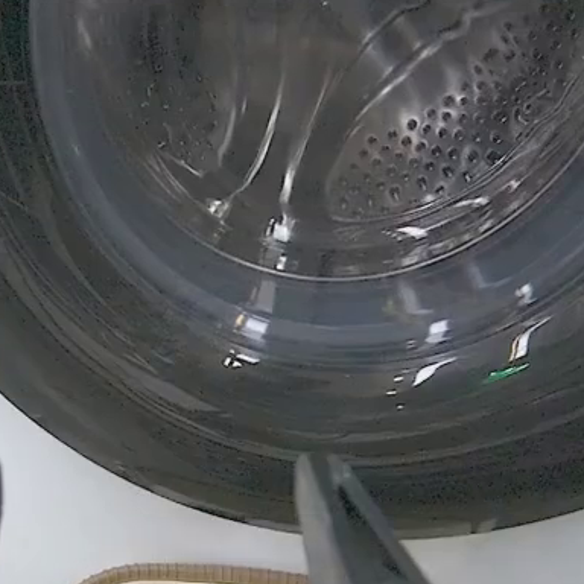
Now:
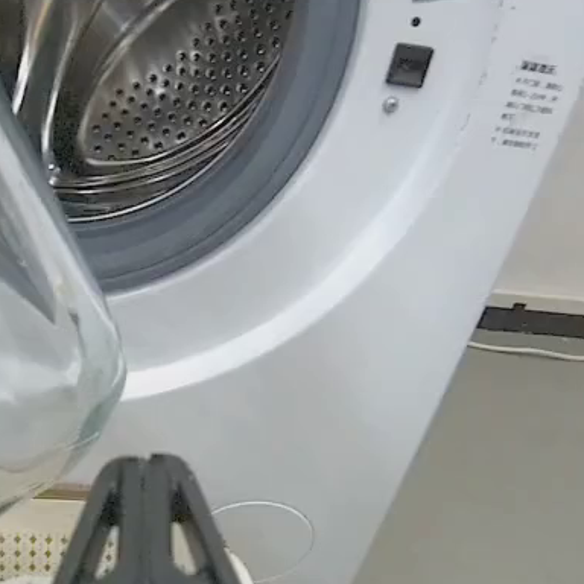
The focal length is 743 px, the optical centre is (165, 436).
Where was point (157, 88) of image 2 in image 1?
[415, 136]
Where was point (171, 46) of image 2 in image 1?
[430, 92]
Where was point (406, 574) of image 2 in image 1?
out of view
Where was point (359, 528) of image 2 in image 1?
out of view
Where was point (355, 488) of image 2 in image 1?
out of view
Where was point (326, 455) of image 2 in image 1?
out of view
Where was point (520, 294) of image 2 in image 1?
out of view
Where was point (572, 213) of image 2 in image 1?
out of view
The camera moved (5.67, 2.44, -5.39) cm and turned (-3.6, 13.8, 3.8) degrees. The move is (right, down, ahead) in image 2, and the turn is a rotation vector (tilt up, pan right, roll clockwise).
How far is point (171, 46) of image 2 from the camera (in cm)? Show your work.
In image 1: (430, 92)
Lens distortion: too large to triangulate
Depth ~ 73.7 cm
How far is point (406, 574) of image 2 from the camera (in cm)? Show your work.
In image 1: out of view, so can't triangulate
Depth ~ 76.6 cm
